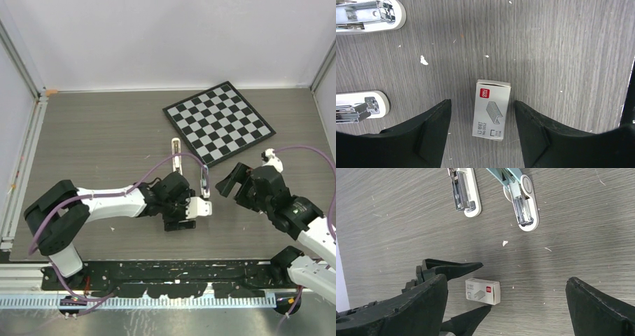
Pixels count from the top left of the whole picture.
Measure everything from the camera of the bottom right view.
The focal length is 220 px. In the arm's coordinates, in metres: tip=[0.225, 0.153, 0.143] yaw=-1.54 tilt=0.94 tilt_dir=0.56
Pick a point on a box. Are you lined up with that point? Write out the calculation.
Box: pixel (482, 291)
Spot straight below the gripper: (572, 260)
Offset right in the picture: about -0.126 m
Offset up in the picture: about -0.052 m
Picture right, in the arm's axes = (cos(yaw), sin(yaw)) = (cos(-1.54), sin(-1.54)) = (0.031, -1.000)
Picture up, in the arm's axes = (-sin(yaw), cos(yaw)) = (1.000, 0.031)
Move = offset right * picture right + offset up * picture up = -0.126 * (0.031, -1.000) + (-0.052) * (1.000, 0.031) = (-0.056, 0.124) m
New position = tip + move = (0.225, 0.153) + (-0.056, 0.124) = (0.169, 0.277) m
Length of the move = sqrt((-0.056)^2 + 0.124^2) = 0.136 m
Lined up (within 0.02 m)? 0.136 >= 0.02, so no
